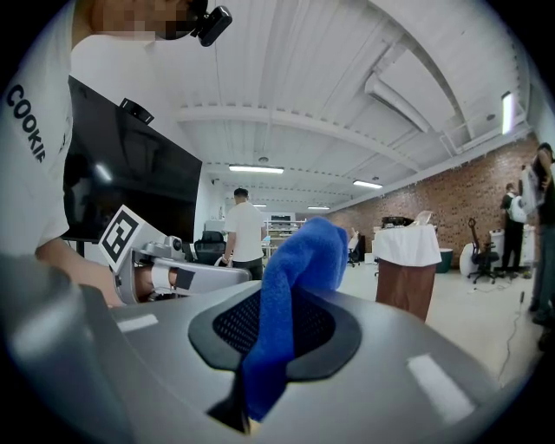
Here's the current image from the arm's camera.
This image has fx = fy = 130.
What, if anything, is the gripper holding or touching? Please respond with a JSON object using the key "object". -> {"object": "blue cloth"}
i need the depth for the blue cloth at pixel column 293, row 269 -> 0.08 metres
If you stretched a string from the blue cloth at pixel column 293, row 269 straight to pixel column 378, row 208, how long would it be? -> 5.43 metres
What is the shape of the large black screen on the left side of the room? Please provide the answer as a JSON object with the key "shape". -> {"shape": "rectangular"}
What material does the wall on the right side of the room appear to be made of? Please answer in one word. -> Brick
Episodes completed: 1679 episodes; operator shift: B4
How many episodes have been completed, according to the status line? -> A total of 1679 episodes have been completed.
